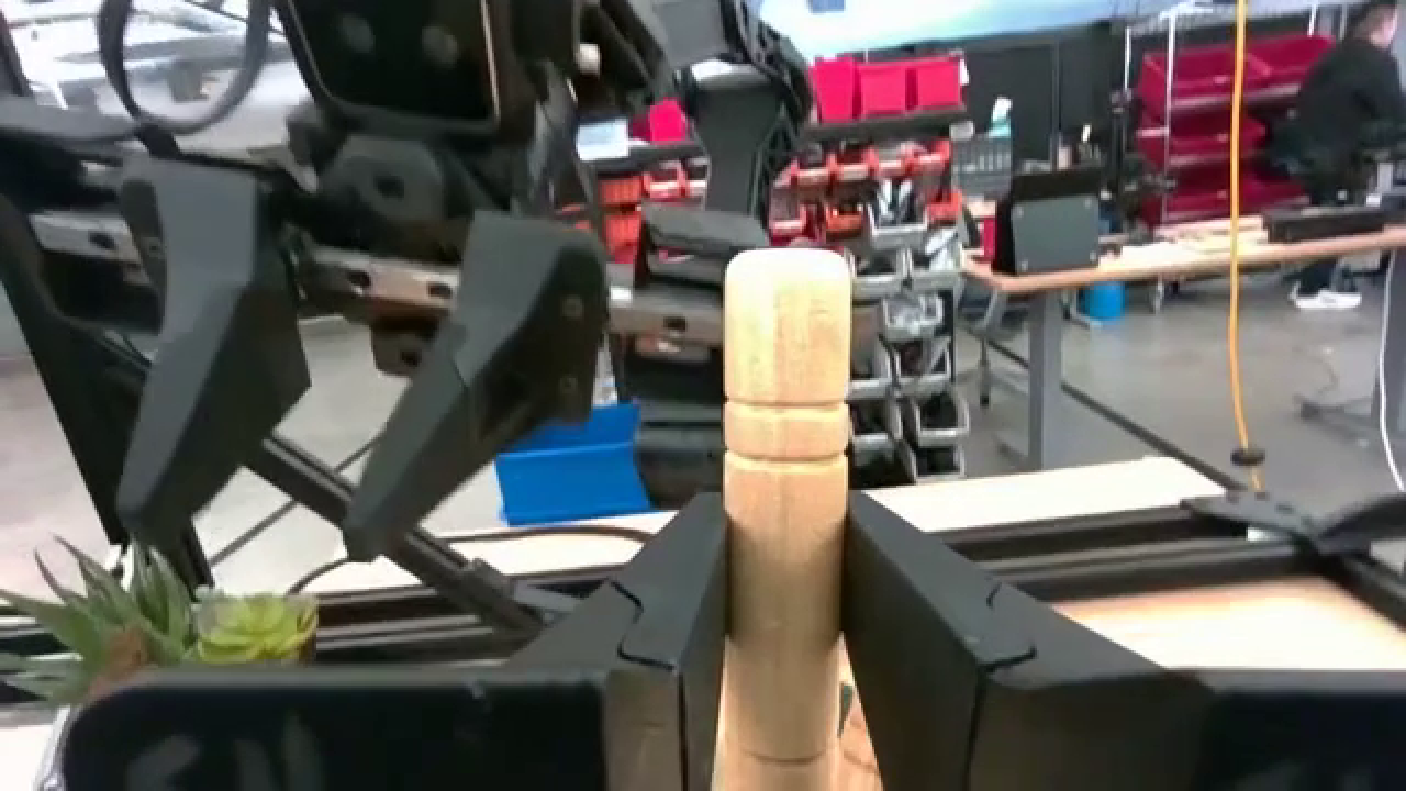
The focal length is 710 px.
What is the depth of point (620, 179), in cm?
230.1
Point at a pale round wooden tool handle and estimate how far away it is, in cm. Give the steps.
Position in the image: (787, 284)
Opposite edges: (730, 519), (842, 520)
Apparent span = √((842 - 730)² + (520 - 519)²) = 112 px
Actual span ≈ 1.5 cm
Depth = focal length · actual span / apparent span = 710 · 1.5 / 112 = 9.5 cm
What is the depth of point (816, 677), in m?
0.100
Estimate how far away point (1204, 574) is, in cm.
43.6
